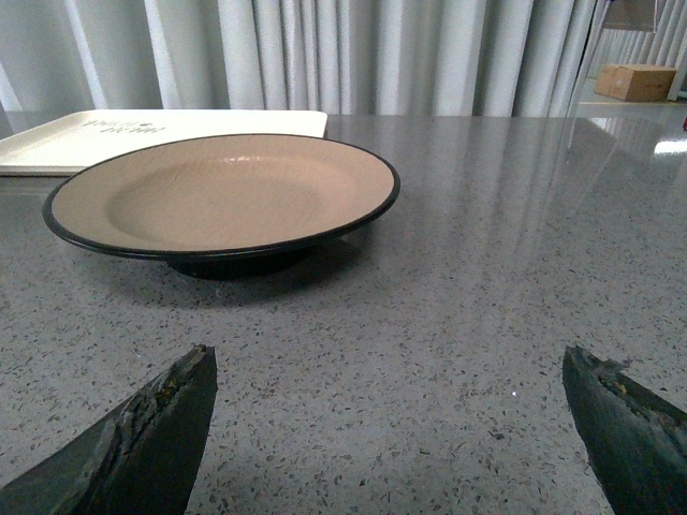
How far left or right of the fingertips is the beige plate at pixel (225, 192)?
A. right by 4.1 inches
B. left by 4.1 inches
B. left by 4.1 inches
Tell me whether the jaws would still fall short of the beige plate once pushed 20 inches along their axis.
A. No
B. Yes
A. No
